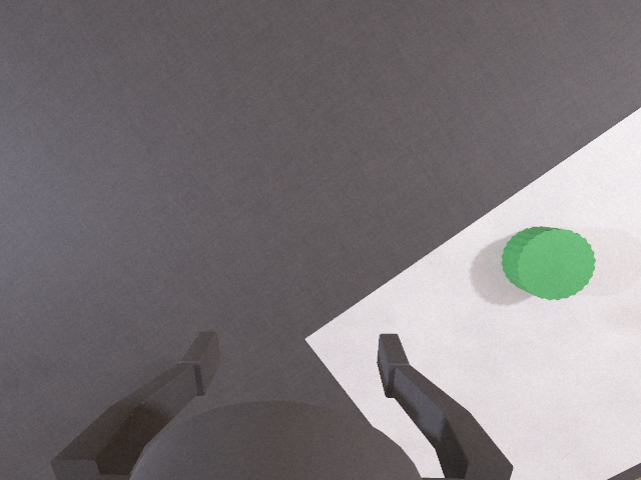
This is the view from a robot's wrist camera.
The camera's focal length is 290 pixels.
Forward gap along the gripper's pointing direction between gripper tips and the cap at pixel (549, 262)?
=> 81 mm
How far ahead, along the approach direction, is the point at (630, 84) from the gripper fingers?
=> 124 mm
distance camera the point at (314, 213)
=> 250 mm
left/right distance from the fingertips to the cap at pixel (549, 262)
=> 177 mm to the right
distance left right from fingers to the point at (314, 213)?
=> 5 mm to the right
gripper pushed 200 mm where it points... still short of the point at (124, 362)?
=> No
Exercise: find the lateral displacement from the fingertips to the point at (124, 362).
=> 180 mm to the left
